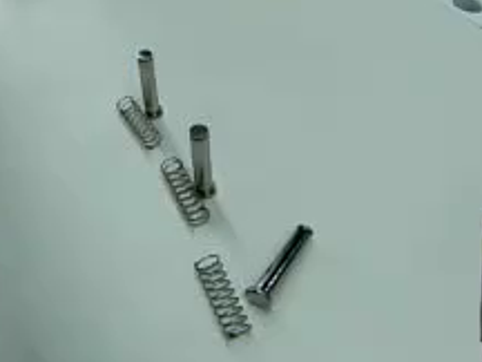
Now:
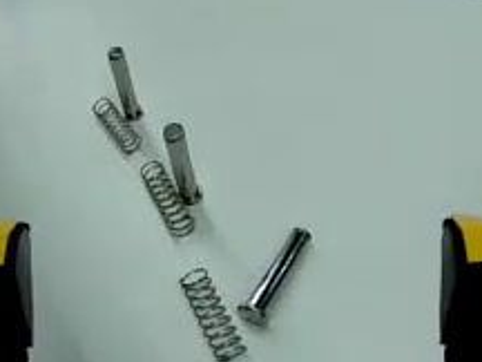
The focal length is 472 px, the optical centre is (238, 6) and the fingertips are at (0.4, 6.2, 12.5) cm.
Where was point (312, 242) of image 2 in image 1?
[313, 237]
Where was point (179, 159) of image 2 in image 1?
[201, 156]
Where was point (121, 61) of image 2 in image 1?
[149, 63]
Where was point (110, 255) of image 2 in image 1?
[128, 240]
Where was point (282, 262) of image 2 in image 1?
[286, 253]
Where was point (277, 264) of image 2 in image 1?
[282, 255]
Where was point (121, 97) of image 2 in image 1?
[144, 96]
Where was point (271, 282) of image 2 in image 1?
[276, 270]
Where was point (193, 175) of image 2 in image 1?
[210, 171]
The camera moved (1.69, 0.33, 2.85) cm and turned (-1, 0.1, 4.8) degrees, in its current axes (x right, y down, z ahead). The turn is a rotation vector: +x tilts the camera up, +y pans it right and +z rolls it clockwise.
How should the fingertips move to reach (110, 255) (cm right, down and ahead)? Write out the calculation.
Same point in image 1: (128, 240)
Lens distortion: too large to triangulate
Estimated depth ~ 23.1 cm
Right of the camera ~ -7.2 cm
Down from the camera ~ 14.0 cm
From the fingertips = (right, down, depth) - fingertips = (-7.2, 14.0, 23.1) - (0.4, 6.2, 12.5) = (-7.6, 7.8, 10.6) cm
Would the fingertips close on that exact spot? no
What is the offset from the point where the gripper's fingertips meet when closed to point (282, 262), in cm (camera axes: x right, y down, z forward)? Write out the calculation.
Same point in image 1: (286, 253)
Lens distortion: too large to triangulate
Estimated depth ~ 21.6 cm
Right of the camera ~ 2.2 cm
Down from the camera ~ 13.1 cm
From the fingertips = (right, down, depth) - fingertips = (2.2, 13.1, 21.6) - (0.4, 6.2, 12.5) = (1.8, 6.9, 9.1) cm
Would the fingertips close on that exact spot? no
